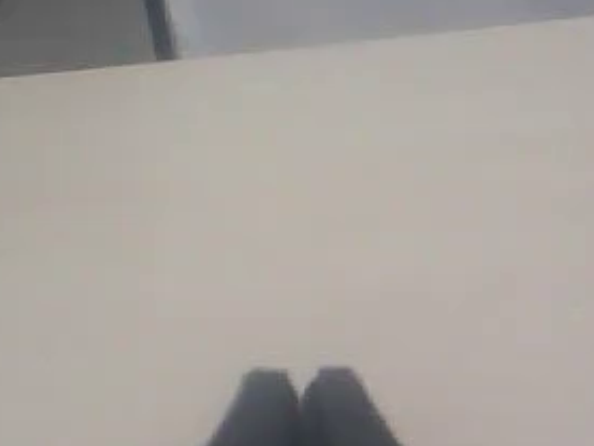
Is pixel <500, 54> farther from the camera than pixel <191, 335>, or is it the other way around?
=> pixel <500, 54>
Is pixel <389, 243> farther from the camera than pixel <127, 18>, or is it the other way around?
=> pixel <127, 18>
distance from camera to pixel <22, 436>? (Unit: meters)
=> 0.404
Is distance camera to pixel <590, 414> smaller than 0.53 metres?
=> yes
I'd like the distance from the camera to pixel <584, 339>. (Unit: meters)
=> 0.408
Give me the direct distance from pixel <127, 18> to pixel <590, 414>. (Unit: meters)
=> 2.200
